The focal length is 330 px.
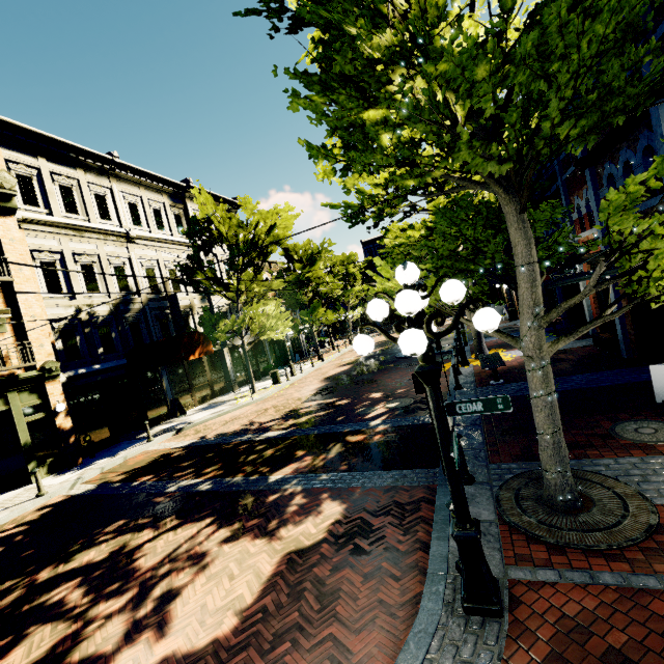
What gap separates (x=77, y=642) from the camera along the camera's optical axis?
4.50 meters

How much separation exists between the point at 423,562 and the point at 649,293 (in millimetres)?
4298

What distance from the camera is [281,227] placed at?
1833 cm

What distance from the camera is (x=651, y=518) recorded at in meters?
4.09

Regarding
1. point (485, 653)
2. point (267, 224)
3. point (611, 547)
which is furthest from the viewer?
point (267, 224)

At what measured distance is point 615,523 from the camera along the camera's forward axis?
13.6 feet

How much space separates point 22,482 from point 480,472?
15.1 metres

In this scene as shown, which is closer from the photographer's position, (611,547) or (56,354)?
(611,547)

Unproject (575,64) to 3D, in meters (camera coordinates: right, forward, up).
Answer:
(2.51, 3.43, 2.76)

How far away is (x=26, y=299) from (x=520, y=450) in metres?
16.9

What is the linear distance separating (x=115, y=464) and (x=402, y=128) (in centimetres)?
1419

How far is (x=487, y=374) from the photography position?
1219cm

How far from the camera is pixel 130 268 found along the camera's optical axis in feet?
58.9

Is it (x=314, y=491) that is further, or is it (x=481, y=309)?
(x=314, y=491)

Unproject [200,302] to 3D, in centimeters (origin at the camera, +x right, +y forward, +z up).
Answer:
(-868, 2197, 196)

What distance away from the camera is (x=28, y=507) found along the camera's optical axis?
986cm

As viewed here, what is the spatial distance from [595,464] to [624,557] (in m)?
2.03

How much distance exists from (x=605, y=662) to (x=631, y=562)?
130 cm

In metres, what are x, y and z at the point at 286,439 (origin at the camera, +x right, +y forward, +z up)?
(-1.45, 10.66, -3.45)

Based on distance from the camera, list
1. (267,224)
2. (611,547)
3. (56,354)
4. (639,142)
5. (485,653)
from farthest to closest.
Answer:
(267,224) > (56,354) > (639,142) > (611,547) > (485,653)

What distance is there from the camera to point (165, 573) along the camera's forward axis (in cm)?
550

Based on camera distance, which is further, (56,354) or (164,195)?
(164,195)

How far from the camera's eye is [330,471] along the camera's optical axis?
7.71m
